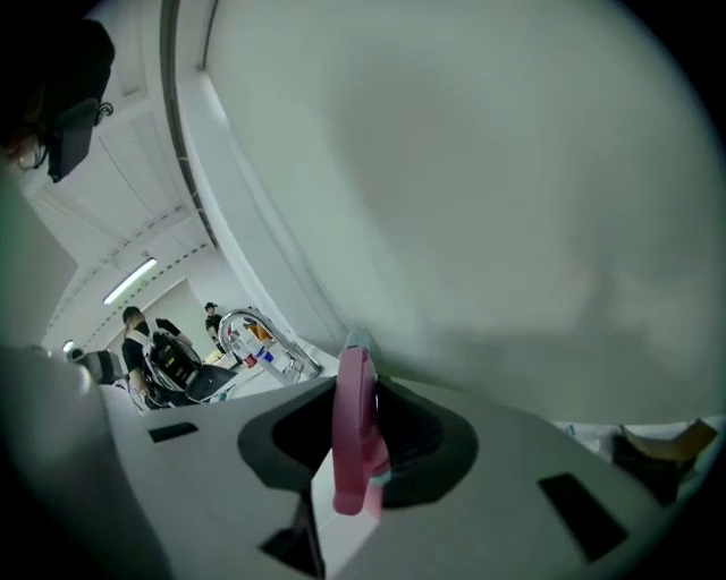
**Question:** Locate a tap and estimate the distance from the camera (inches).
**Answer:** column 303, row 358, 15.7 inches

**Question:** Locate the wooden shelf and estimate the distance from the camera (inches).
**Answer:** I can't answer that: there isn't a wooden shelf in the photo.

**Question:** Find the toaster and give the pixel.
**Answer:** I don't see the toaster anywhere in the frame.

